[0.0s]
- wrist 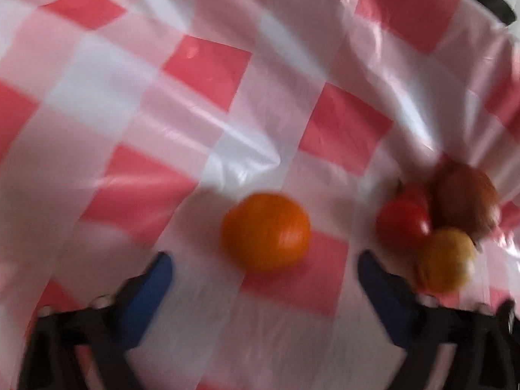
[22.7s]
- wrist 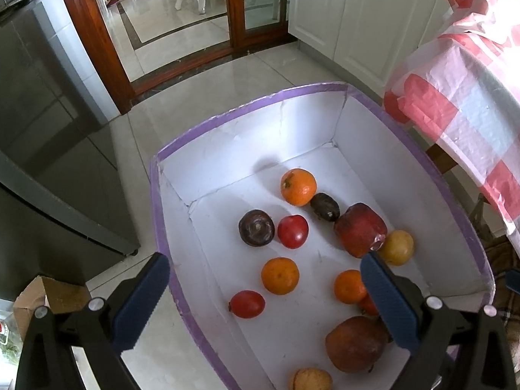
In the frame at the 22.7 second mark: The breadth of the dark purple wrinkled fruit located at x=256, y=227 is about 0.04 m.
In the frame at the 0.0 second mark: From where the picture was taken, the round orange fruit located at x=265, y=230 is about 0.11 m away.
